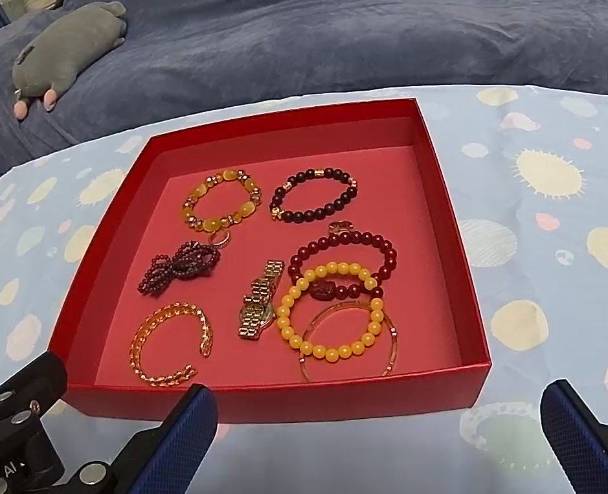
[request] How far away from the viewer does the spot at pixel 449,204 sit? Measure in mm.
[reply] About 213 millimetres.
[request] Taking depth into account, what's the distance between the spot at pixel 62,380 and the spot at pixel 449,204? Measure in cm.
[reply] Just about 21 centimetres.
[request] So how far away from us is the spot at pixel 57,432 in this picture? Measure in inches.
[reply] Roughly 8 inches from the viewpoint.
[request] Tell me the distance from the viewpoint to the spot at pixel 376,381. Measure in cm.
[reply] About 15 centimetres.
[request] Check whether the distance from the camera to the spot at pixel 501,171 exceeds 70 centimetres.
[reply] No.
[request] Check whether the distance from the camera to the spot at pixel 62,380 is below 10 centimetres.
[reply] No.
